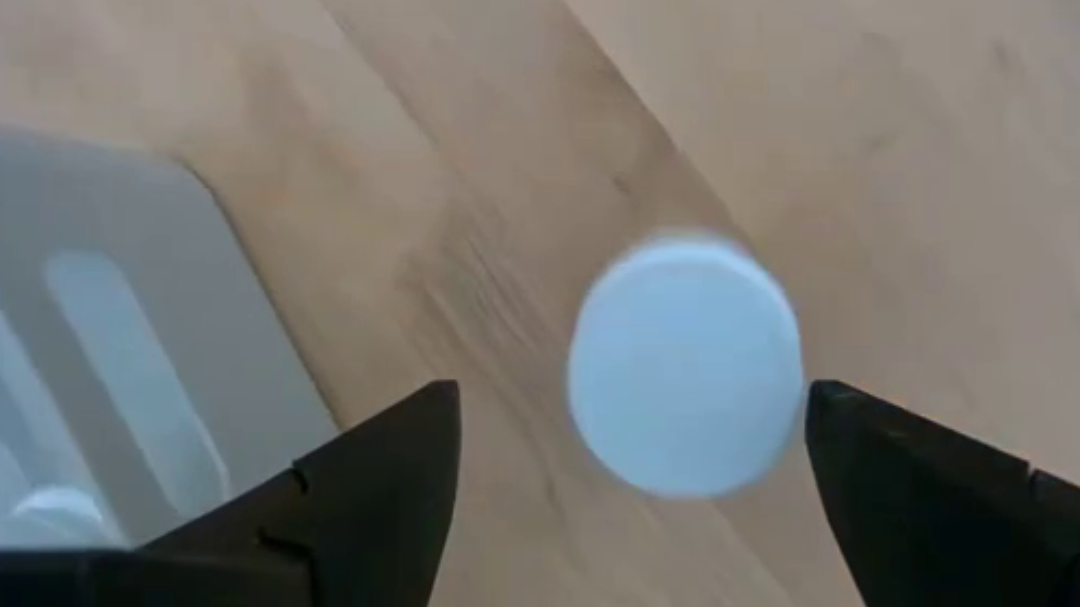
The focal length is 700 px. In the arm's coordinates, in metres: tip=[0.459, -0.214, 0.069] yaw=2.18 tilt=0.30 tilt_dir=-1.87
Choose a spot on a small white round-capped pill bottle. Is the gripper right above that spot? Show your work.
Small white round-capped pill bottle: pixel (686, 363)
Where the gripper would land: (634, 393)
Offset right in the image ≈ 0.009 m
Offset up in the image ≈ 0.006 m
Image right, in the arm's axes = (cos(yaw), sin(yaw)) = (cos(2.18), sin(2.18)) = (-0.572, 0.820)
Image up, in the arm's axes = (-sin(yaw), cos(yaw)) = (-0.820, -0.572)
Move = offset right × image right + offset up × image up = 0.009 × (-0.572, 0.820) + 0.006 × (-0.820, -0.572) = (-0.010, 0.004) m
Goal = tip + move = (0.459, -0.214) + (-0.010, 0.004) = (0.449, -0.210) m
Length of the move = √((-0.010)² + 0.004²) = 0.011 m
Lined up (within 0.02 m)? 0.011 < 0.02, so yes
